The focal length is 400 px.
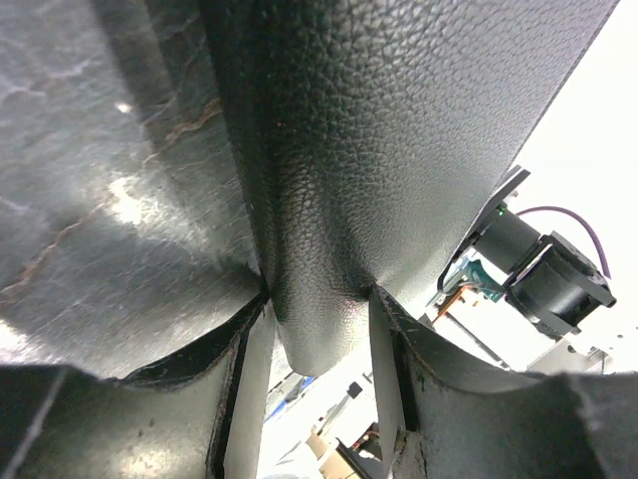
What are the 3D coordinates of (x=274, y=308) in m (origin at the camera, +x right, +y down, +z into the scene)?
(-0.015, 0.024, 0.135)

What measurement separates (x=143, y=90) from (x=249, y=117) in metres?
0.02

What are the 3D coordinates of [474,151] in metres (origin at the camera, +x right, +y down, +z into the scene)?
(0.043, -0.024, 0.109)

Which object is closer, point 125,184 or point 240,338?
point 125,184

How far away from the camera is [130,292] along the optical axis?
90 mm

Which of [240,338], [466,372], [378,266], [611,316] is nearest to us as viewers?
[466,372]

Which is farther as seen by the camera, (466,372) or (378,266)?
(378,266)

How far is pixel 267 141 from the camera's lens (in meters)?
0.07

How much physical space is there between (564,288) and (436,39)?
42.3cm

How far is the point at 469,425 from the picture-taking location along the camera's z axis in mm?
50

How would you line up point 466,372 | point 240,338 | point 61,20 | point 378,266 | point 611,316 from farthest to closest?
point 611,316 > point 378,266 > point 240,338 > point 466,372 > point 61,20

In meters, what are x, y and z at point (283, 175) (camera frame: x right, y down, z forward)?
(-0.007, -0.012, 0.074)

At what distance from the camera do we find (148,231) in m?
0.08

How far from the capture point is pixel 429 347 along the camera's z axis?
0.09m

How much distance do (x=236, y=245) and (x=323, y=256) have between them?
0.082ft

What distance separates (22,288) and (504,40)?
0.10m

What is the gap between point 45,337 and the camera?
0.08m

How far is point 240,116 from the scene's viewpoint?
0.07 metres

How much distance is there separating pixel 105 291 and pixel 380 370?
0.07 metres

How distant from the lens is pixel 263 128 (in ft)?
0.21

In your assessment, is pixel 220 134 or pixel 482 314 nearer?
pixel 220 134

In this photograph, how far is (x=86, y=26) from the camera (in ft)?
0.16
